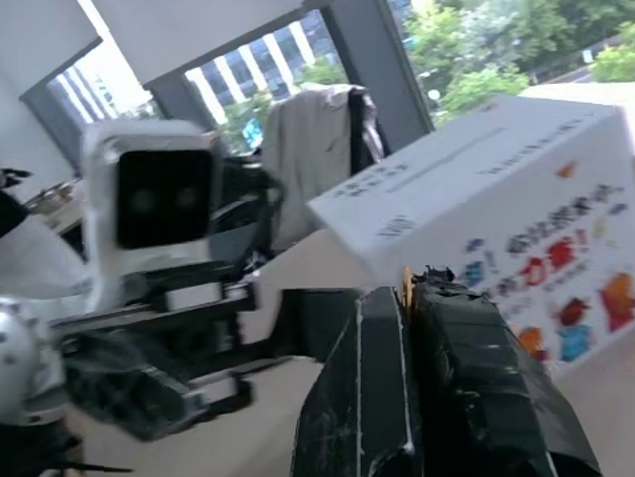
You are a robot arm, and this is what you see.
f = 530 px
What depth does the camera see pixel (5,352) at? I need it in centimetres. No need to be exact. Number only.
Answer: 26
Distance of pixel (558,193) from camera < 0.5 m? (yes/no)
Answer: Yes
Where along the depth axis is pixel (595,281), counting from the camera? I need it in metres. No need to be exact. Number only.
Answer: 0.32
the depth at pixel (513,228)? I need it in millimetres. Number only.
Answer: 298
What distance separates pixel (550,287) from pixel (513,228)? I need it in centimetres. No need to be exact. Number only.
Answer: 5
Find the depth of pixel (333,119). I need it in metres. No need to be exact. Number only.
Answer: 1.00
